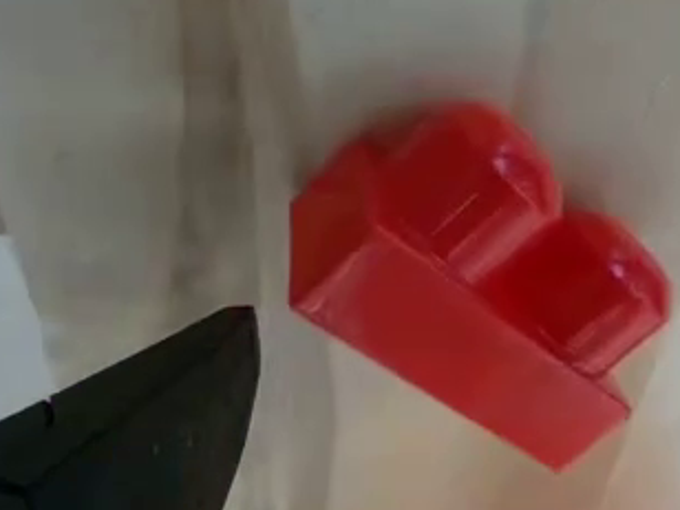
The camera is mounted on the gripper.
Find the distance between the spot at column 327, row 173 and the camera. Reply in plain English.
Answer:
The range from the camera to the spot at column 327, row 173 is 128 millimetres.
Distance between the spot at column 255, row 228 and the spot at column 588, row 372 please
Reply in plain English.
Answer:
The distance from the spot at column 255, row 228 to the spot at column 588, row 372 is 67 millimetres.
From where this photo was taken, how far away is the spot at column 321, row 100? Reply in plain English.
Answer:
The spot at column 321, row 100 appears at a camera distance of 124 millimetres.
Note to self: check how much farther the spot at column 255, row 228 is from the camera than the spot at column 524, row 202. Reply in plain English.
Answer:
The extra depth of the spot at column 255, row 228 over the spot at column 524, row 202 is 38 millimetres.
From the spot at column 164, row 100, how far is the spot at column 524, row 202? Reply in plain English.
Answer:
Measured in 3D, the distance from the spot at column 164, row 100 to the spot at column 524, row 202 is 63 millimetres.
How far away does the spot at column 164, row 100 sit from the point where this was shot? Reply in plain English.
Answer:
Measured from the camera, the spot at column 164, row 100 is 125 millimetres away.
